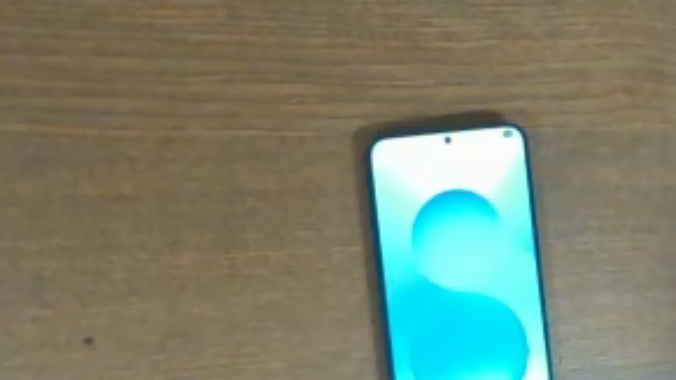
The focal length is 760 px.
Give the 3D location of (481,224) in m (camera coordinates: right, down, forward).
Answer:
(0.066, 0.016, 0.345)

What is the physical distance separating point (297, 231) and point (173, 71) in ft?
0.296

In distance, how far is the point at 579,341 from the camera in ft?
1.179

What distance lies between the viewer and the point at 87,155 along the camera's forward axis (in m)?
0.338

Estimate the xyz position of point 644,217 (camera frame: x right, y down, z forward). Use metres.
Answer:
(0.152, 0.014, 0.364)

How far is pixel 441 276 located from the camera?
0.343 m

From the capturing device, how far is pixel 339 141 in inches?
13.74

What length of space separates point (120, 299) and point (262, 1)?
0.147 metres

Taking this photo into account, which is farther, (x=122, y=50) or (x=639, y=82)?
(x=639, y=82)

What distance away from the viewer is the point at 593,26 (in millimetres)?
363

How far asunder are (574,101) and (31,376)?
27.6 centimetres

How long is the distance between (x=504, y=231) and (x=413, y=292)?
0.051 m

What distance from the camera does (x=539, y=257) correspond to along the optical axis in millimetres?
351

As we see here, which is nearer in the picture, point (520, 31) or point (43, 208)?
point (43, 208)

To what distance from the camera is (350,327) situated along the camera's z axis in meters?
0.348

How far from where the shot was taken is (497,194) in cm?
34.6

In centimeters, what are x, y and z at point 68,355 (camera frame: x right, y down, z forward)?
(-11.5, 7.1, 33.6)

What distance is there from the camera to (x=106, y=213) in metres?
0.338

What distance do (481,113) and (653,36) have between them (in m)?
0.099

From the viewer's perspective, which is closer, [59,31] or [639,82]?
[59,31]

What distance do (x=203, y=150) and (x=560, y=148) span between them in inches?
6.62
